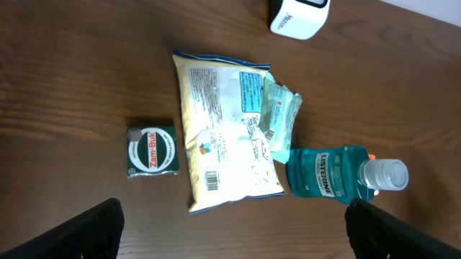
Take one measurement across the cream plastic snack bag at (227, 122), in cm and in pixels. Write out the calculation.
Actual span ~ 19.4 cm
Opposite edges: (221, 56), (236, 200)
Span in the image = sqrt((236 - 221)**2 + (200 - 56)**2) = 145 px
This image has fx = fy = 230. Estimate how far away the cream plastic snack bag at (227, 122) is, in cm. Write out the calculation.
Distance from the camera = focal length * actual span / span in the image = 230 * 19.4 / 145 = 30.8 cm
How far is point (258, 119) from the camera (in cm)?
30.0
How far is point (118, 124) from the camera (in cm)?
30.6
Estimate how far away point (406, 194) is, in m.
0.47
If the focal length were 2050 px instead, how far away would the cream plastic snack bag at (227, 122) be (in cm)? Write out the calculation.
Distance from the camera = focal length * actual span / span in the image = 2050 * 19.4 / 145 = 274.3 cm
